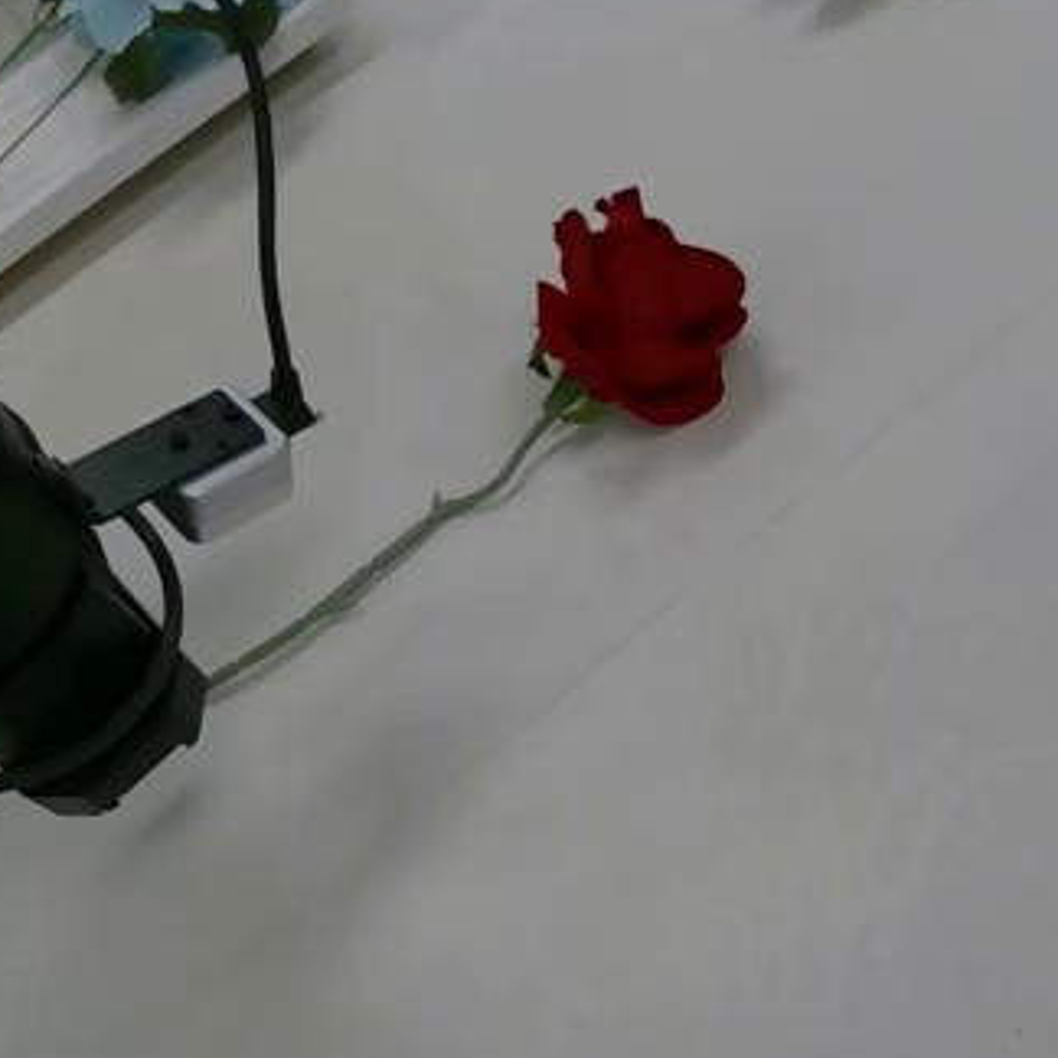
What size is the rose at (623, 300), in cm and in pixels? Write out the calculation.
Real size ≈ 7.9 cm
Endpoints: (562, 254), (723, 376)
Size in the image = √((723 - 562)² + (376 - 254)²) = 202 px
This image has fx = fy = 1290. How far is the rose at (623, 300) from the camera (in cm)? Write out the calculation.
Distance = focal length · real size / size in the image = 1290 · 7.9 / 202 = 50.5 cm
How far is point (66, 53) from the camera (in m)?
0.883
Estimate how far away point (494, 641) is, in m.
0.483
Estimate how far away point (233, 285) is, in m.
0.677
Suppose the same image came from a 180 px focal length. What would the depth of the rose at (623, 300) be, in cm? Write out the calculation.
Distance = focal length · real size / size in the image = 180 · 7.9 / 202 = 7.0 cm
